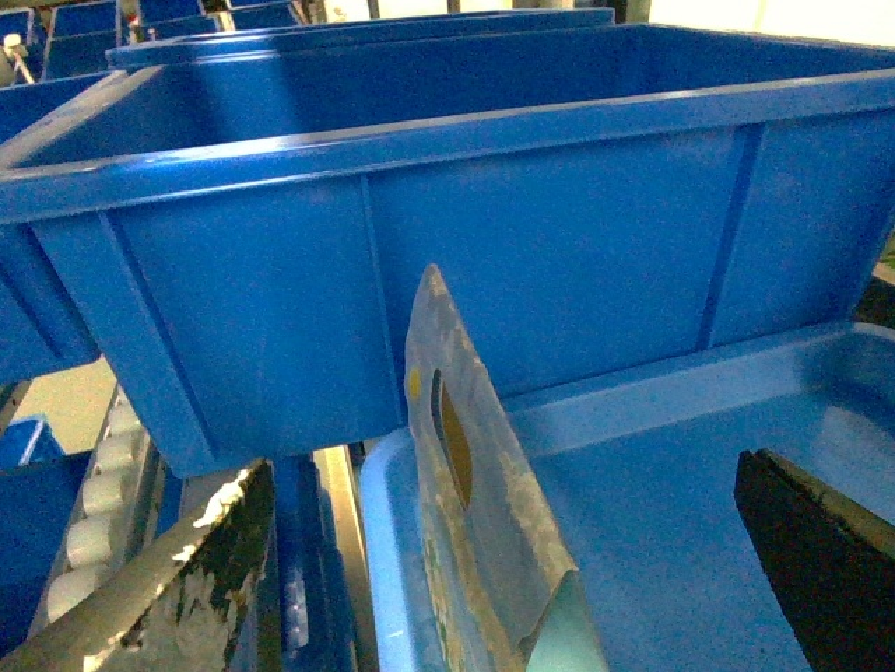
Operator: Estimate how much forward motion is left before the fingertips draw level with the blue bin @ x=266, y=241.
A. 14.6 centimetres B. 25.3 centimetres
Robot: A
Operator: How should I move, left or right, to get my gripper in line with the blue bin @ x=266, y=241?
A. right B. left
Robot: B
